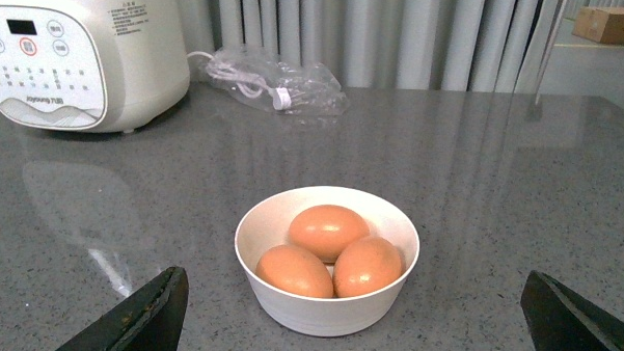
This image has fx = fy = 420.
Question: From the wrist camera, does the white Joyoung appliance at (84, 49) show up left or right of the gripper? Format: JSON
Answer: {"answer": "left"}

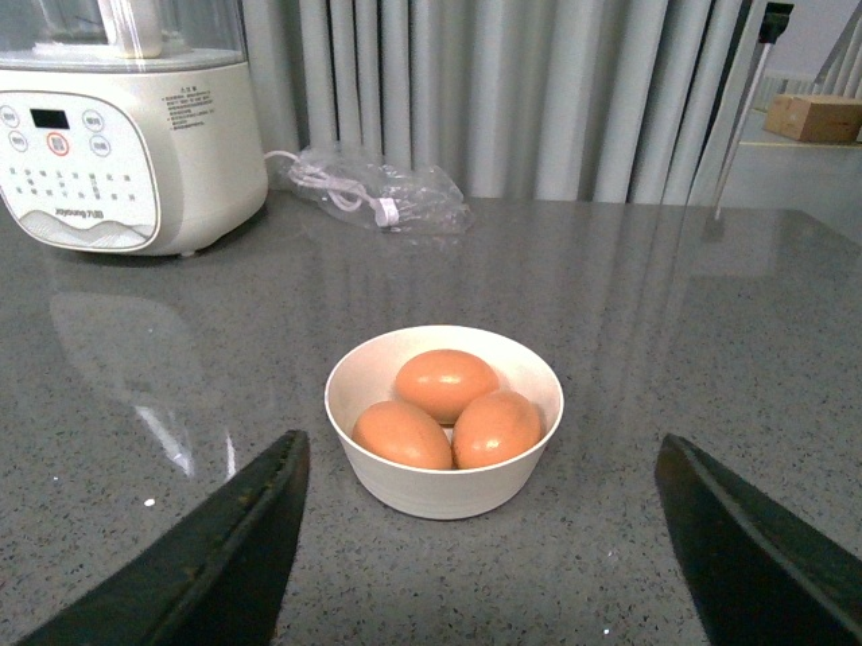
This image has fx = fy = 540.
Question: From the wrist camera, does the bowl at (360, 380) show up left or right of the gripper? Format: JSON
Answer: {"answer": "left"}

